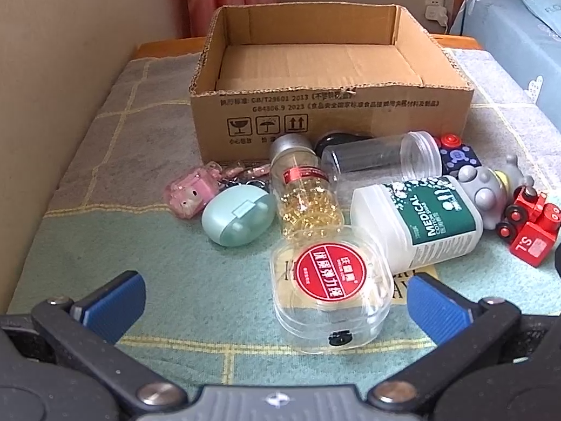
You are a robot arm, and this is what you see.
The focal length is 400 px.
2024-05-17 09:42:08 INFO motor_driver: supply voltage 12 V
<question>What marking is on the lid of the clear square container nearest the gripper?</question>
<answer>A round red label with white characters</answer>
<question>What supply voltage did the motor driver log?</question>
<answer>The motor driver logged a supply voltage of 12 V.</answer>
<question>How wide is the red label at (332, 293) where the fingers would close on it? In mm, please. No need to be exact.</question>
<answer>Approximately 45 mm.</answer>
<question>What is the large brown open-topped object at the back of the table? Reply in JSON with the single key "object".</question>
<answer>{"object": "cardboard box"}</answer>
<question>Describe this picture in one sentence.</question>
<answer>A gripper with blue pads reaches toward a cloth-covered table holding plastic containers, small toys and an open carton.</answer>
